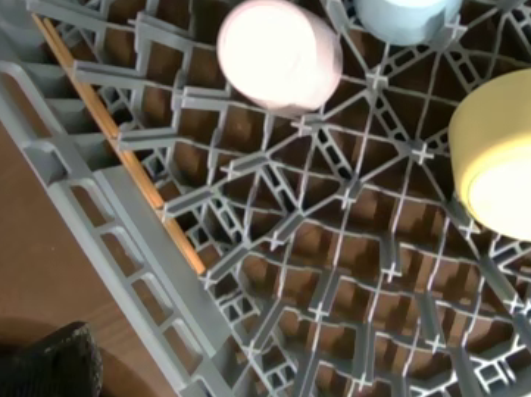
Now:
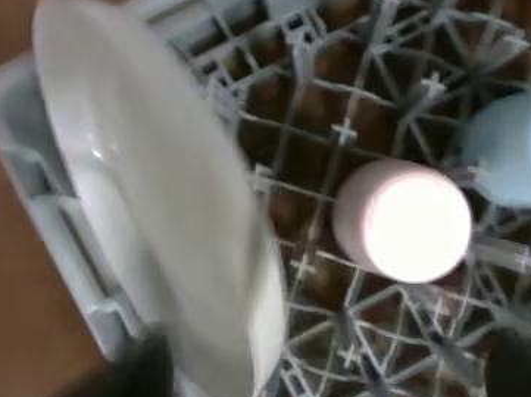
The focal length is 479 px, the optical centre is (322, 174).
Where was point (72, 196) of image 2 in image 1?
[11, 61]
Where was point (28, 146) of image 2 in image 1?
out of view
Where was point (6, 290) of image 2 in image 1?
out of view
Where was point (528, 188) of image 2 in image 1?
[385, 13]
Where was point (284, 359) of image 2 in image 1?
[215, 197]
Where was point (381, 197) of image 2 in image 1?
[232, 26]
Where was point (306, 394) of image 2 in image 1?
[236, 226]
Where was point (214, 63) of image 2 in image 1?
out of view
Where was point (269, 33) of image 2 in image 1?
out of view
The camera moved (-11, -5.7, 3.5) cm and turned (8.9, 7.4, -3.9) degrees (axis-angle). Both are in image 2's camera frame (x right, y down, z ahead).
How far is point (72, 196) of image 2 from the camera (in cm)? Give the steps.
In image 1: (11, 61)
Lens distortion: small
Without the rotation = (11, 61) rotated by (-8.9, -7.4, 3.9) degrees = (-68, 106)
Shift in x = -68 - 72 = -140 px
Pixels from centre = -68 - 322 = -390 px
Depth = (focal length * move right - pixels from centre * move ahead) / shift = (479 * (-11) - (-390) * 3.5) / (-140) = (-5269 - (-1365)) / (-140) = -3904 / (-140) = 27.9 cm
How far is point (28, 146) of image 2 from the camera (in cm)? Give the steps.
In image 1: out of view, so can't triangulate
Depth by eye ≈ 25.5 cm
